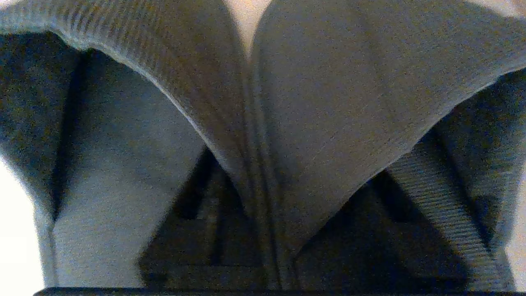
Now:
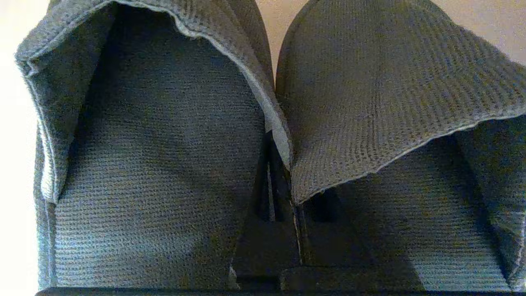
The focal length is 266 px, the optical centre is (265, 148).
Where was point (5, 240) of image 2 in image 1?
out of view
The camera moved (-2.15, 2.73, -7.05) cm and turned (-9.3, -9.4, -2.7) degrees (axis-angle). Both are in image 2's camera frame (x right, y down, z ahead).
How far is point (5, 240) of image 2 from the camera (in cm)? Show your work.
Same point in image 1: out of view, so can't triangulate
Estimated depth ≈ 27.8 cm
